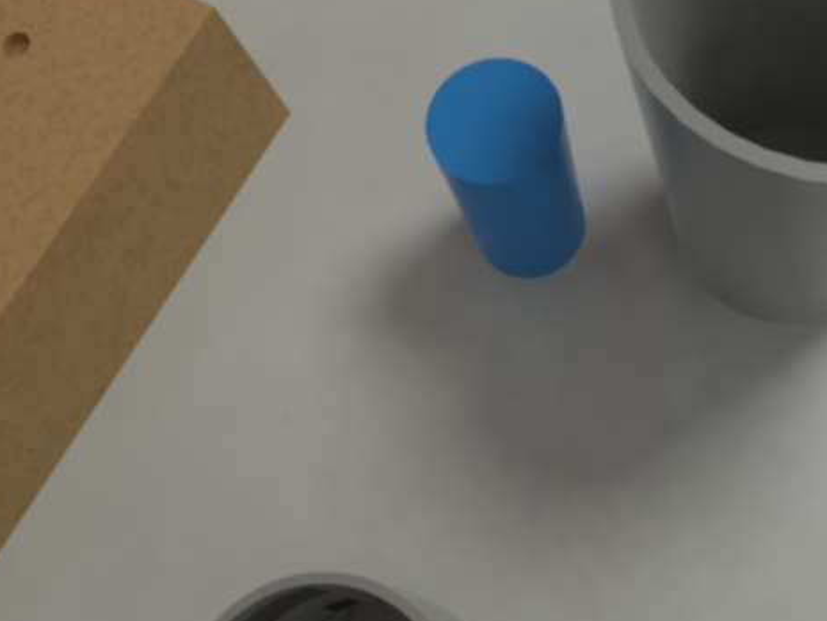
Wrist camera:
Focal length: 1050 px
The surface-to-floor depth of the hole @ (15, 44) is 4 mm.
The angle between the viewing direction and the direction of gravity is 22 degrees.
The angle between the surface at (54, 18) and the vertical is 90 degrees.
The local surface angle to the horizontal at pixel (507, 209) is 90 degrees.
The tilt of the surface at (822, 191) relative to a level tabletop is 84 degrees.
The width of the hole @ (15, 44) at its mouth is 7 mm.
